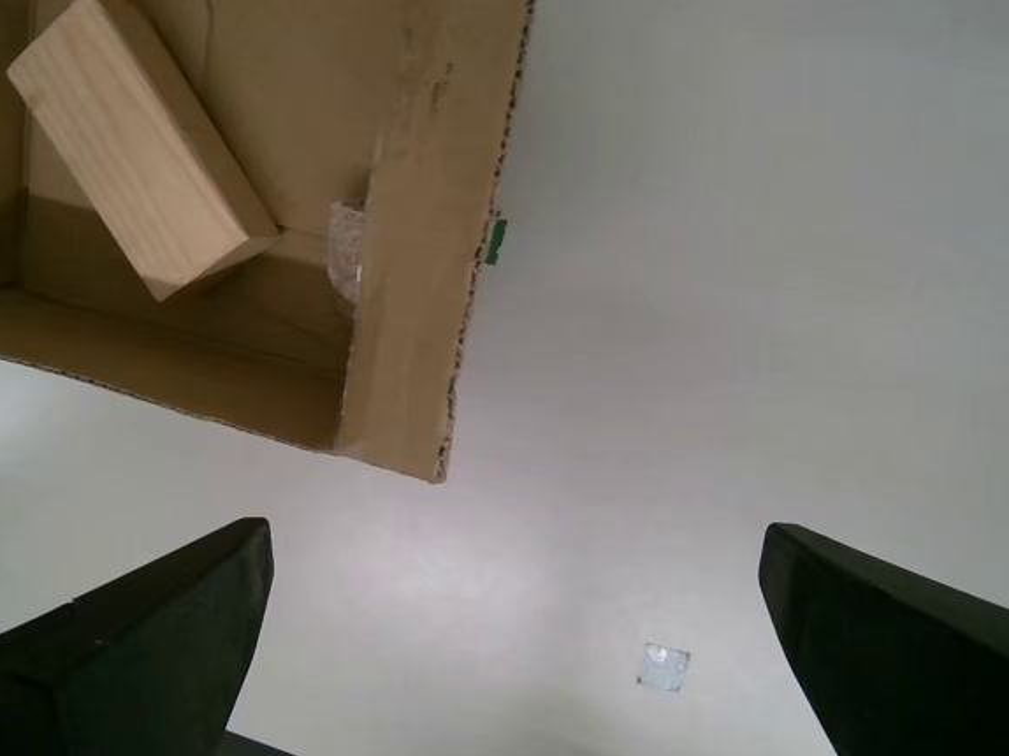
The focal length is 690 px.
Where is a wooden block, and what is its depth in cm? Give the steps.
Position in the image: (101, 83)
Endpoints: (80, 183), (199, 105)
Apparent size = sqrt((199 - 80)^2 + (183 - 105)^2) = 142 px
Actual size: about 6.8 cm
Depth = focal length * actual size / apparent size = 690 * 6.8 / 142 = 33.0 cm
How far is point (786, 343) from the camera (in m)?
0.325
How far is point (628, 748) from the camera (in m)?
0.387
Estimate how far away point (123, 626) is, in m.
0.068
